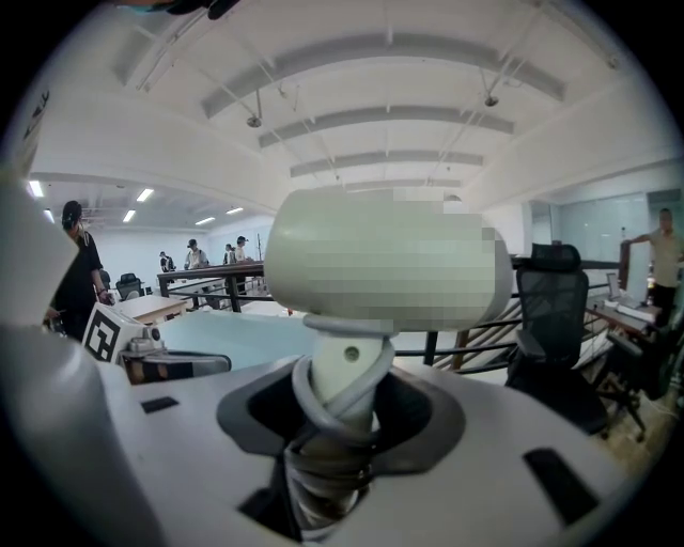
The z-distance from the camera to pixel (359,141) is 10.9 feet.
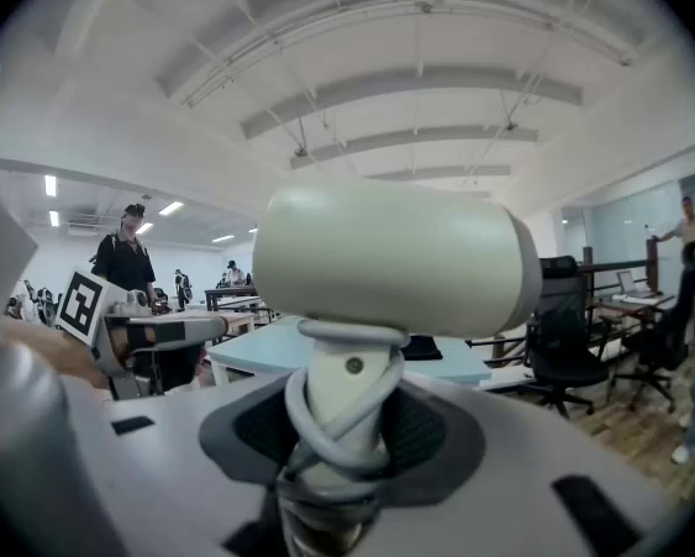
The z-distance from the camera to pixel (420,236) is 0.2 feet.
